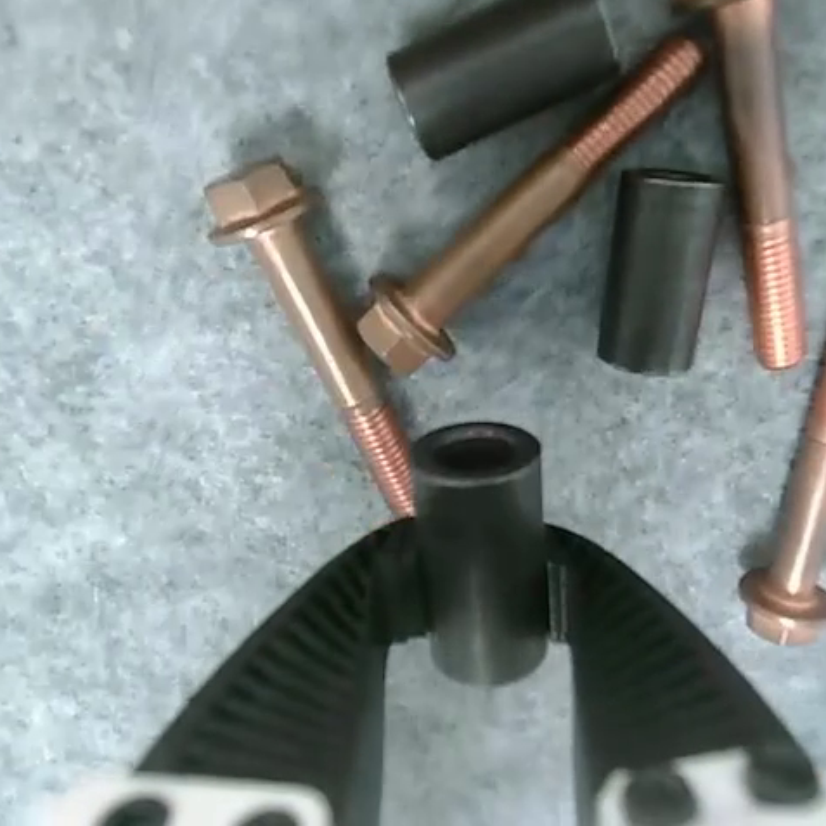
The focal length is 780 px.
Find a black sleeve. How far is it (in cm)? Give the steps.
Position in the image: (478, 516)
Edges: (474, 421), (491, 684)
Size in pixels = √((491 - 474)² + (684 - 421)²) = 264 px
Real size ≈ 3.9 cm
Distance from the camera = focal length · real size / size in pixels = 780 · 3.9 / 264 = 11.5 cm
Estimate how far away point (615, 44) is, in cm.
13.5
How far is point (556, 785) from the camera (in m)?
0.203
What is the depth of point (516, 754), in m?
0.199
